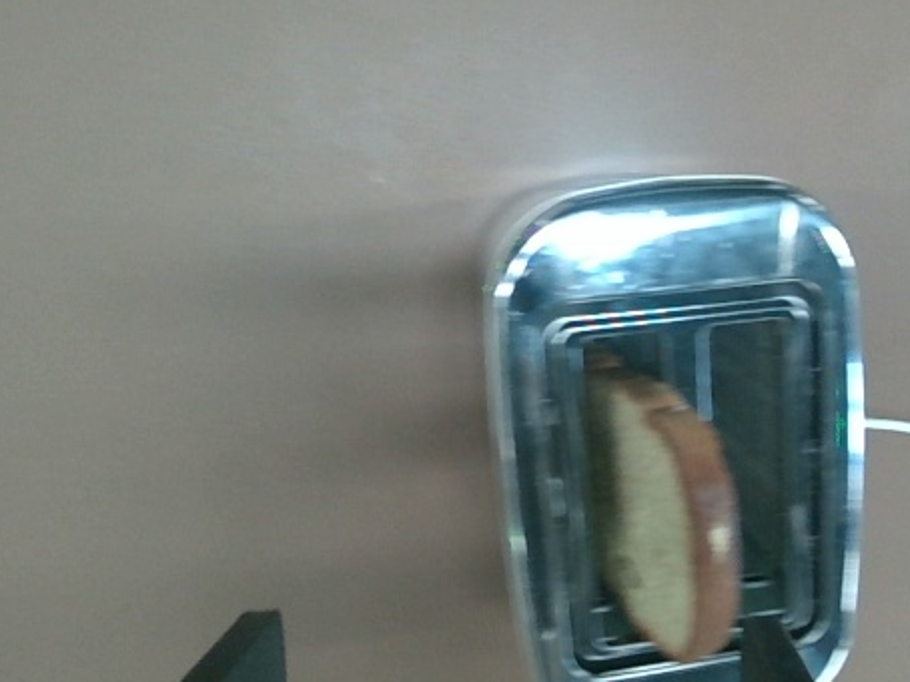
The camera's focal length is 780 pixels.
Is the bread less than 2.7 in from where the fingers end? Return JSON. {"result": false}
